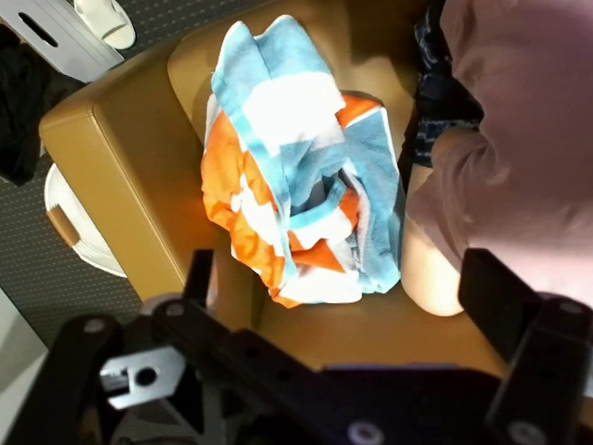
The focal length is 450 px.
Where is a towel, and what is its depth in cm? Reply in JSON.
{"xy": [301, 189], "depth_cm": 72.9}
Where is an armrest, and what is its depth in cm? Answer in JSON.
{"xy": [118, 135], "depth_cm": 62.8}
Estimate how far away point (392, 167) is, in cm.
76.9
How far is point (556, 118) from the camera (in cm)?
30.5
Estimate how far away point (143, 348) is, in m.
0.111
